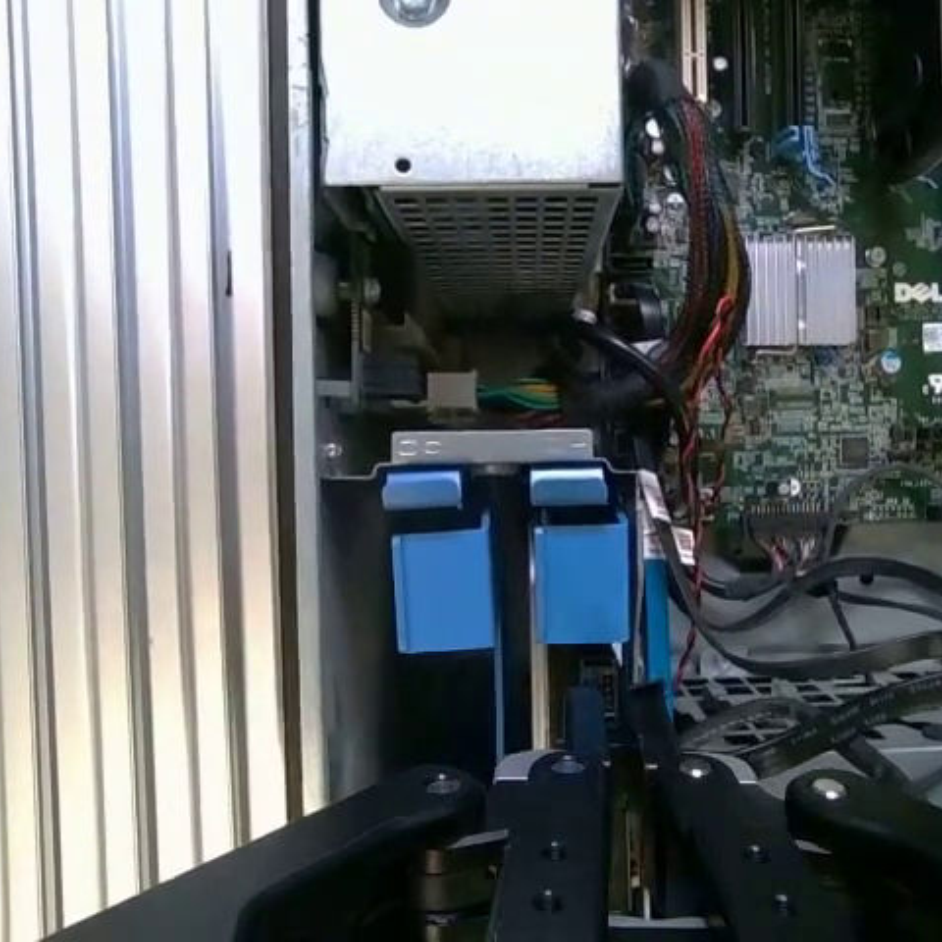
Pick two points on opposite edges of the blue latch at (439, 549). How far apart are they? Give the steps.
True span ≈ 3.9 cm
Edges: (433, 471), (447, 651)
Span in pixels = sqrt((447 - 433)^2 + (651 - 471)^2) = 181 px
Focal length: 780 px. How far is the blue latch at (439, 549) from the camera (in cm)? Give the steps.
Distance from the camera = focal length * true span / span in pixels = 780 * 3.9 / 181 = 16.8 cm
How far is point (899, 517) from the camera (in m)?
0.314
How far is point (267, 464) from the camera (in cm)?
31.7
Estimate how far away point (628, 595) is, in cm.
17.2
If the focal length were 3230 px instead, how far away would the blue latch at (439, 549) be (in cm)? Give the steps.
Distance from the camera = focal length * true span / span in pixels = 3230 * 3.9 / 181 = 69.6 cm
